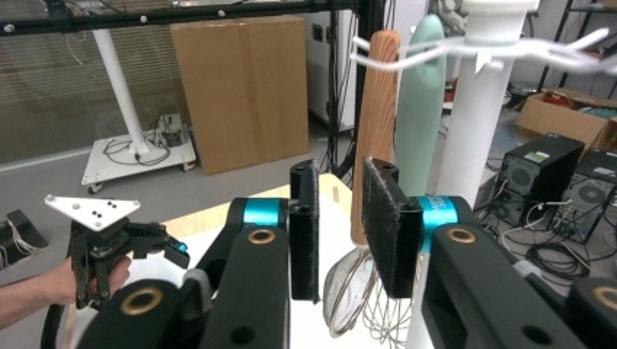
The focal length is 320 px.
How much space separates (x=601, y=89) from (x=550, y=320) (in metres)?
3.21

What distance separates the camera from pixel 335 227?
2.134 ft

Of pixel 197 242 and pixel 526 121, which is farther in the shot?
pixel 526 121

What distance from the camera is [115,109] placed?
7.649 ft

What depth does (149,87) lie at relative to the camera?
2.30m

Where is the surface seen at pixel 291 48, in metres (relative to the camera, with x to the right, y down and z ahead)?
(-0.102, -0.748, 1.885)

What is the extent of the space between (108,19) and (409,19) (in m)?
1.85

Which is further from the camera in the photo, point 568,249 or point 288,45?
point 288,45

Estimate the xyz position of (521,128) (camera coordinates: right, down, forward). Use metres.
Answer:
(1.597, -0.339, 2.357)

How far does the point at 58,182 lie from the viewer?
206.7cm

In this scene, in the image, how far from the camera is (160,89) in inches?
91.99

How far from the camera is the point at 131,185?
6.554ft

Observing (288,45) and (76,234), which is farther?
(288,45)

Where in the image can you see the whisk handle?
(374, 109)

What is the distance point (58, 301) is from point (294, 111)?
1.79 m

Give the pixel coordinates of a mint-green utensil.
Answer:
(424, 102)

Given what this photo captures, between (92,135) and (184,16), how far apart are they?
180.6cm

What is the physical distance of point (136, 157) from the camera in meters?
2.12

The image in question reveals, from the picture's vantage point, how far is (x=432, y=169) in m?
2.08
